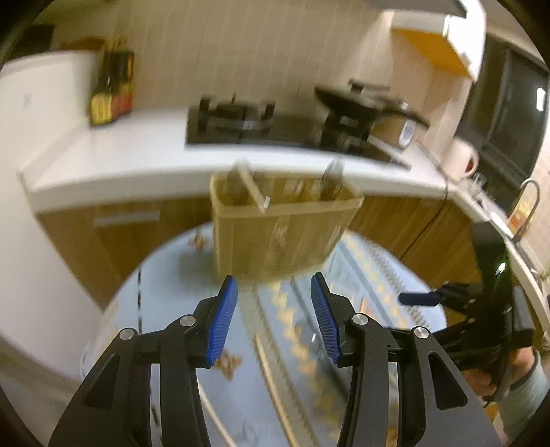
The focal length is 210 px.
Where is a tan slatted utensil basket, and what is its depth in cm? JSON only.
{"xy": [279, 233], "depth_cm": 23.5}
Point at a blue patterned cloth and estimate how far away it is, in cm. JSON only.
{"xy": [167, 287], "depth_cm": 26.4}
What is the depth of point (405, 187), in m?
0.52
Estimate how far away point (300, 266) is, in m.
0.31
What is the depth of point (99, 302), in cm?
43.2
